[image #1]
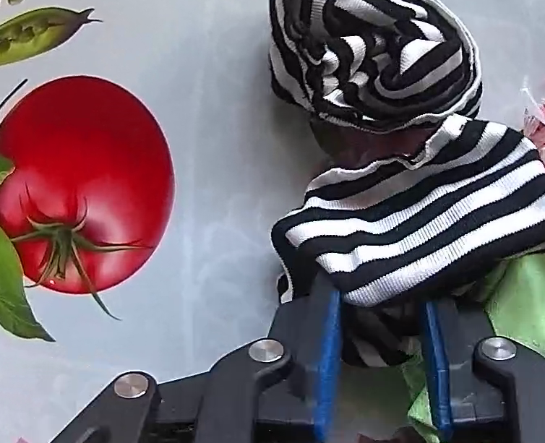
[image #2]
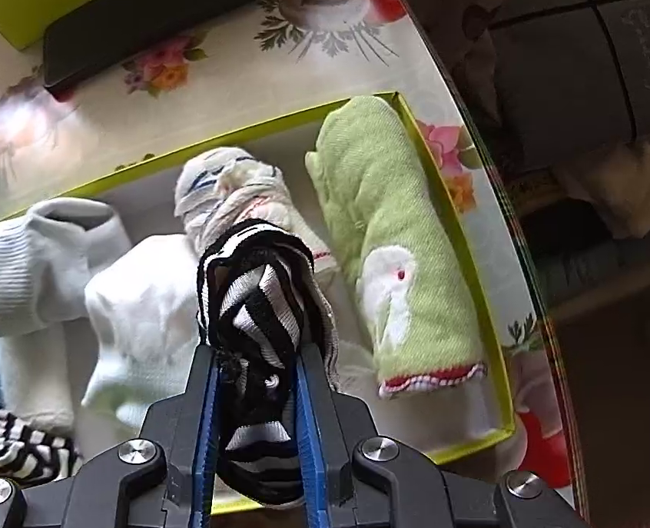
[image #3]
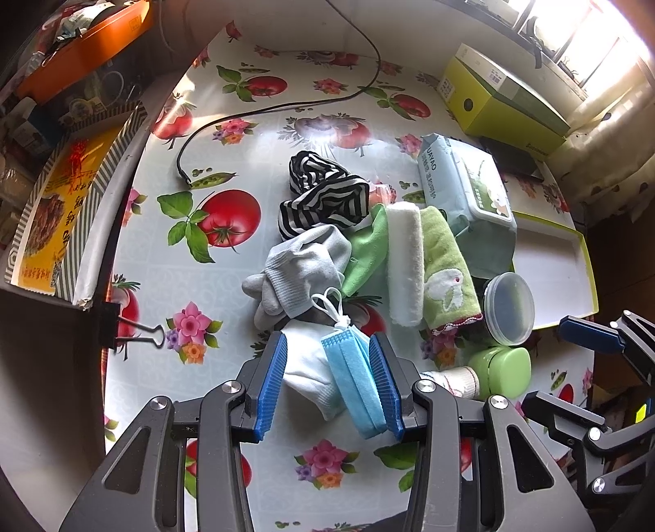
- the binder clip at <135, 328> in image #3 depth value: 198mm
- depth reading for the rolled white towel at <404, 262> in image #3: 192mm
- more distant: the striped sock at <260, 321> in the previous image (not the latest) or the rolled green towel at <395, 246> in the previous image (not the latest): the rolled green towel
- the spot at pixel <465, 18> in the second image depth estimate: 346mm
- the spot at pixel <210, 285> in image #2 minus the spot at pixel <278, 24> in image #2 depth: -152mm
